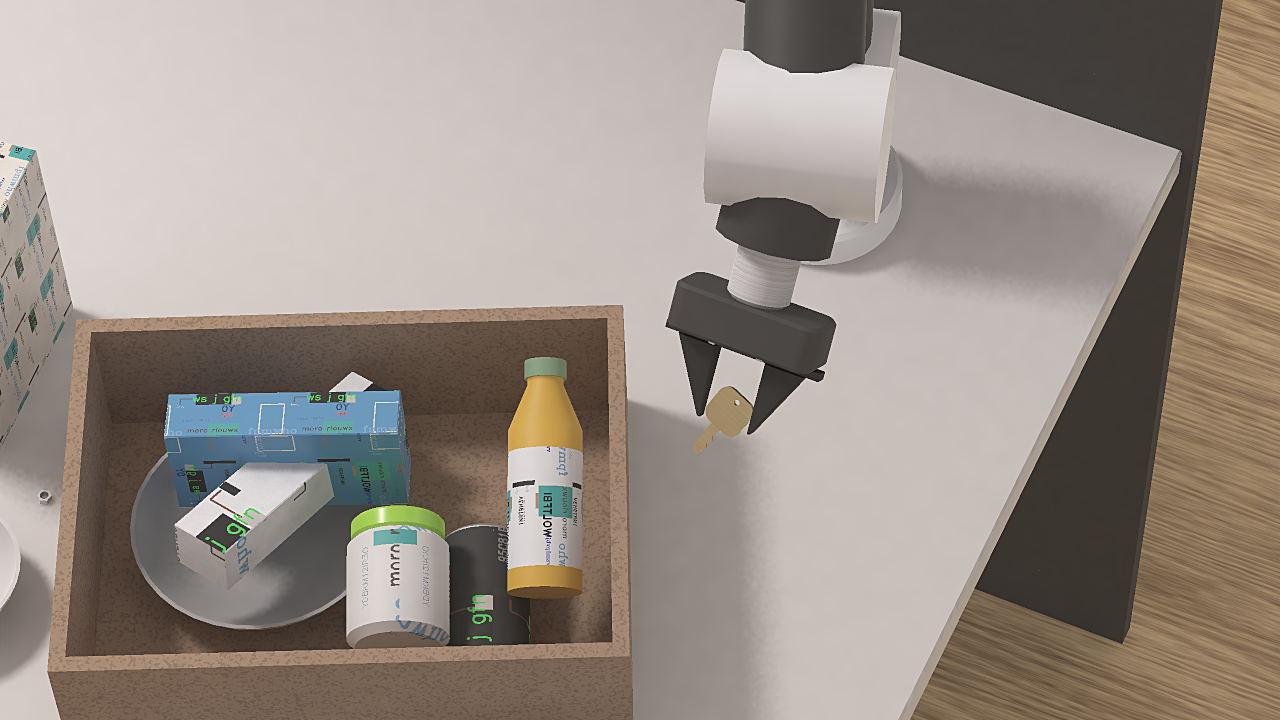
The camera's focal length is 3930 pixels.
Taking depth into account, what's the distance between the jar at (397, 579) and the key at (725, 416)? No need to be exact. 0.3 m
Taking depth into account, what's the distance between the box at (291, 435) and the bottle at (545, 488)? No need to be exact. 0.2 m
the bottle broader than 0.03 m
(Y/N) Y
